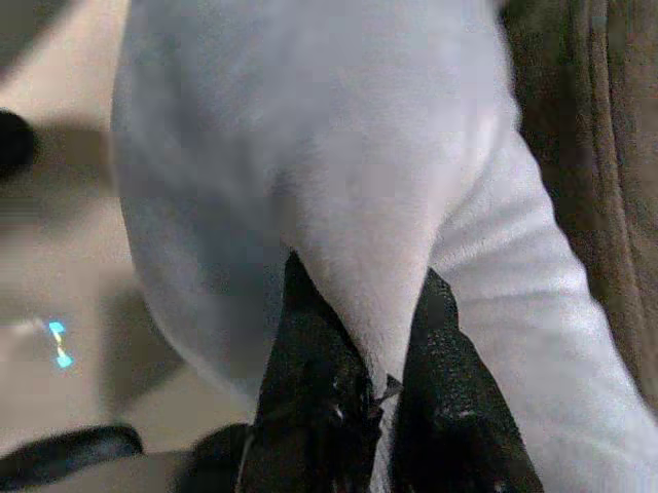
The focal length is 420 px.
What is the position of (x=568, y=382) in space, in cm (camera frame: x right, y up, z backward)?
(5.1, -3.0, -9.0)

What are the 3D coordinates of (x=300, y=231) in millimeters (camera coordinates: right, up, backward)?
(-4, 2, -61)

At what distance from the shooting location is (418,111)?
70mm

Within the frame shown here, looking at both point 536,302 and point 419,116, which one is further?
point 536,302

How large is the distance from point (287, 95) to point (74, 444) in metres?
0.49

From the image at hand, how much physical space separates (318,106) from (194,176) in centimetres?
4.4

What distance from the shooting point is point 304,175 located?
64 millimetres

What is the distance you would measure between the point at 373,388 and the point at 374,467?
0.01 meters

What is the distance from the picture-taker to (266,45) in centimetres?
8.1

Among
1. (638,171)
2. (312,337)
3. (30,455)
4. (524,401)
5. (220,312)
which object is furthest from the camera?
(30,455)

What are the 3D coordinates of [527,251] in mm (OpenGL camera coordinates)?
(50, -2, -106)

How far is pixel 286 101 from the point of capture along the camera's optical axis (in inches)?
2.99

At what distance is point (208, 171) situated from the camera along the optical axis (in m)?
0.10

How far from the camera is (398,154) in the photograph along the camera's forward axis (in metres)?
0.06

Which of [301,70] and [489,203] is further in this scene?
[489,203]

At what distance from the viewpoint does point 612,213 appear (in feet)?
0.64

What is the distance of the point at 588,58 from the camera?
0.693ft

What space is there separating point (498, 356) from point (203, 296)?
2.99 inches

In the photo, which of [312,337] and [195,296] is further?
[195,296]

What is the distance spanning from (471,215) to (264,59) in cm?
5.7

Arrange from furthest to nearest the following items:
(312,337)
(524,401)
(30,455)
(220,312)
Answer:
1. (30,455)
2. (220,312)
3. (524,401)
4. (312,337)

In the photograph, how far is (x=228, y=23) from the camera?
88 mm
